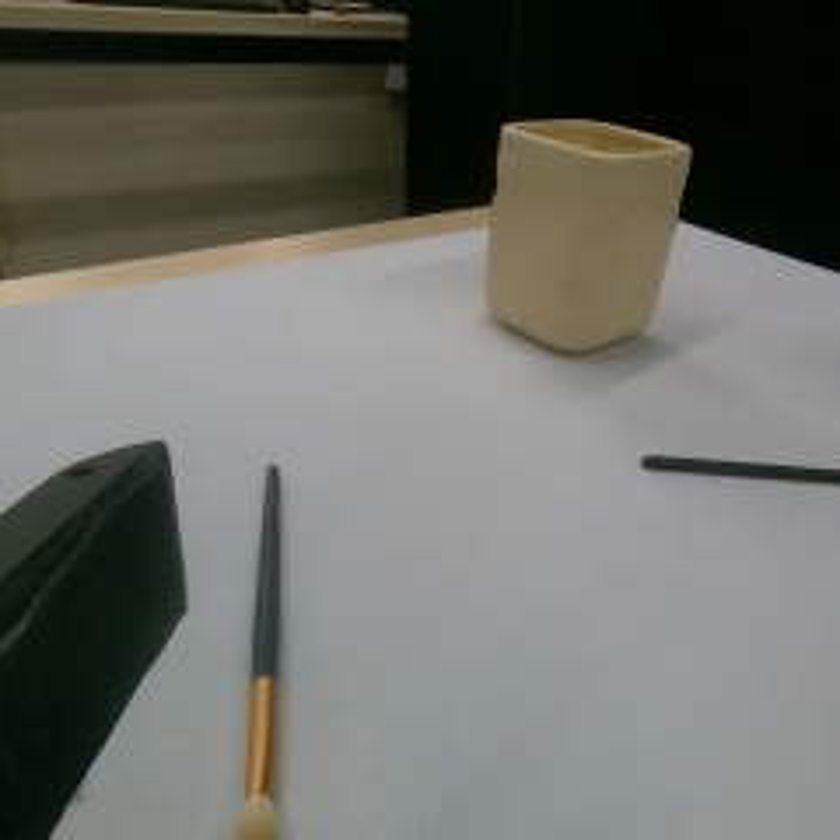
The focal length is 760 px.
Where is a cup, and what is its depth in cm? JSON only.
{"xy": [593, 176], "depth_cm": 36.8}
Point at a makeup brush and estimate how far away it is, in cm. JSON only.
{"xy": [260, 747], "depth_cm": 18.8}
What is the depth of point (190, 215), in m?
1.57
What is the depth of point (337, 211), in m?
1.81
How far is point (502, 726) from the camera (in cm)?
21.0
